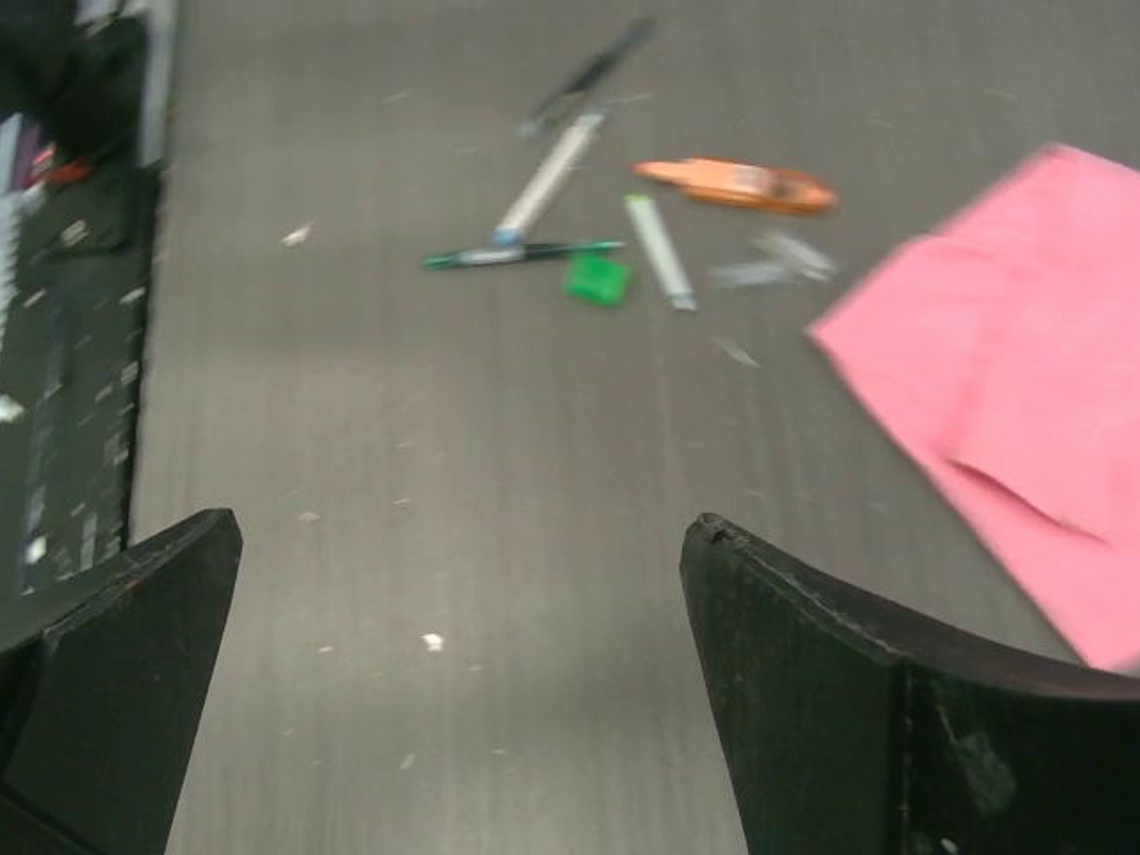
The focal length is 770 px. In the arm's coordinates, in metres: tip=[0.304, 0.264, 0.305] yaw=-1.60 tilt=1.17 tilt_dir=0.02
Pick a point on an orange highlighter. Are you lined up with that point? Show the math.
Orange highlighter: pixel (725, 182)
Spot straight below the gripper: (514, 619)
Offset right in the picture ≈ 0.133 m
Offset up in the picture ≈ 0.255 m
Picture right, in the arm's axes = (cos(yaw), sin(yaw)) = (cos(-1.60), sin(-1.60)) = (-0.029, -1.000)
Picture up, in the arm's axes = (-sin(yaw), cos(yaw)) = (1.000, -0.029)
Move = offset right × picture right + offset up × picture up = 0.133 × (-0.029, -1.000) + 0.255 × (1.000, -0.029) = (0.251, -0.140) m
New position = tip + move = (0.304, 0.264) + (0.251, -0.140) = (0.555, 0.124) m
Length of the move = √(0.251² + (-0.140)²) = 0.287 m
Lined up (within 0.02 m)? 0.287 ≥ 0.02, so no
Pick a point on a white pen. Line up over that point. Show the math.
White pen: pixel (574, 143)
Spot straight below the gripper: (514, 619)
Offset right in the picture ≈ 0.044 m
Offset up in the picture ≈ 0.296 m
Picture right, in the arm's axes = (cos(yaw), sin(yaw)) = (cos(-1.60), sin(-1.60)) = (-0.029, -1.000)
Picture up, in the arm's axes = (-sin(yaw), cos(yaw)) = (1.000, -0.029)
Move = offset right × picture right + offset up × picture up = 0.044 × (-0.029, -1.000) + 0.296 × (1.000, -0.029) = (0.295, -0.053) m
New position = tip + move = (0.304, 0.264) + (0.295, -0.053) = (0.599, 0.211) m
Length of the move = √(0.295² + (-0.053)²) = 0.300 m
Lined up already (within 0.02 m)? 0.300 ≥ 0.02, so no
